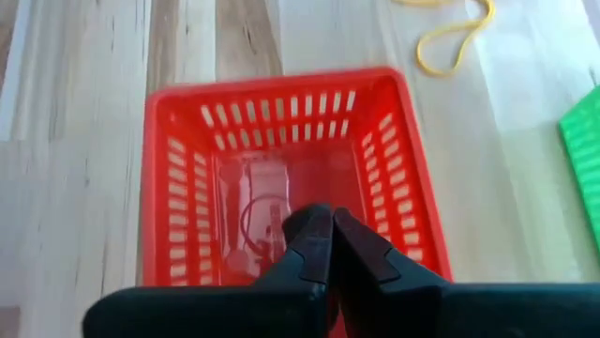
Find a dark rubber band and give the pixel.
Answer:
(258, 221)

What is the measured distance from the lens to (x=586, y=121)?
0.566ft

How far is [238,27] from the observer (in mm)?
206

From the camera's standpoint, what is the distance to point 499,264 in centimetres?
17.3

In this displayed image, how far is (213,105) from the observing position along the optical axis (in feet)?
0.454

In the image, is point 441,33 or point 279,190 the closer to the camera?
point 279,190

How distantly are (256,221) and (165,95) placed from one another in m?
0.081

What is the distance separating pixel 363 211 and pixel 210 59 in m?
0.137

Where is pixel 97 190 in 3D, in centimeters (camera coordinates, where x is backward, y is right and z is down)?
(-17.5, -12.1, 1.2)

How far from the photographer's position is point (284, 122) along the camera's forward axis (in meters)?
0.159

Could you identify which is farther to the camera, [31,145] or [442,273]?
[31,145]

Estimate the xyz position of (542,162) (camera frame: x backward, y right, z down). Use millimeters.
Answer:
(-189, 148, -4)

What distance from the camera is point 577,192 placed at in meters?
0.184

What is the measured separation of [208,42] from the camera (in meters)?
0.202

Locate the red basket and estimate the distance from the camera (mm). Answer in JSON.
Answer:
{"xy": [178, 169], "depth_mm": 141}

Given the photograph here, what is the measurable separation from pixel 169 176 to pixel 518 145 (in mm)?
204

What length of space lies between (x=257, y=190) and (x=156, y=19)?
13.9 centimetres

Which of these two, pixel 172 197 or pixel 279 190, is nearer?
pixel 172 197

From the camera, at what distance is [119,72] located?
0.195m
